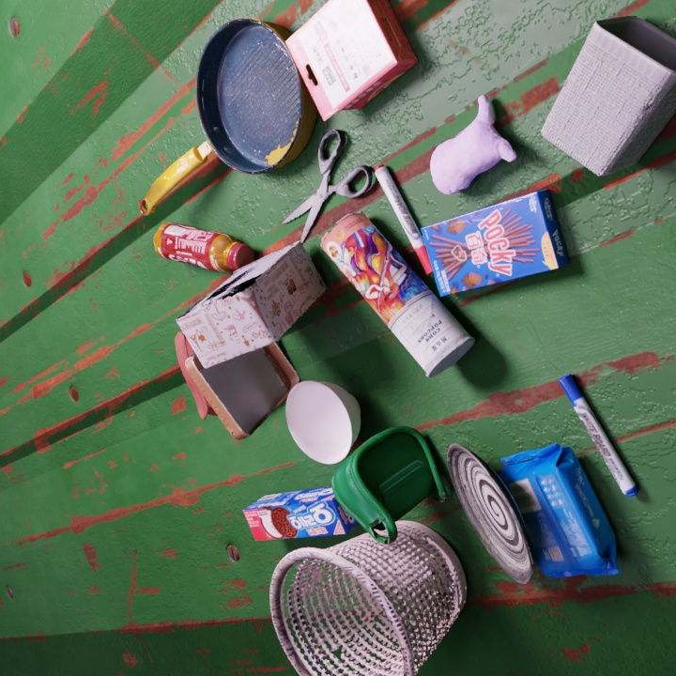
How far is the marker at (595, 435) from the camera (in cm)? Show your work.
Edge pixels: (563, 375), (633, 496)
Real span across the view ≈ 15.2 cm
Span in the image = √((633 - 563)² + (496 - 375)²) = 140 px
Focal length ≈ 860 px
Depth = focal length · real span / span in the image = 860 · 15.2 / 140 = 93.4 cm
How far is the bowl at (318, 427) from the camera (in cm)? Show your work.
Edge pixels: (322, 381), (322, 464)
Real span across the view ≈ 11.3 cm
Span in the image = 464 - 381 = 83 px
Depth = focal length · real span / span in the image = 860 · 11.3 / 83 = 117.1 cm
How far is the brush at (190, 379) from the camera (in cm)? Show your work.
Edge pixels: (176, 333), (206, 417)
Real span across the view ≈ 14.0 cm
Span in the image = √((206 - 176)² + (417 - 333)²) = 89 px
Depth = focal length · real span / span in the image = 860 · 14.0 / 89 = 135.3 cm
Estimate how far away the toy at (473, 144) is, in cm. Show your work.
Edge pixels: (434, 184), (508, 141)
Real span across the view ≈ 9.5 cm
Span in the image = √((508 - 434)² + (184 - 141)²) = 86 px
Depth = focal length · real span / span in the image = 860 · 9.5 / 86 = 95.0 cm
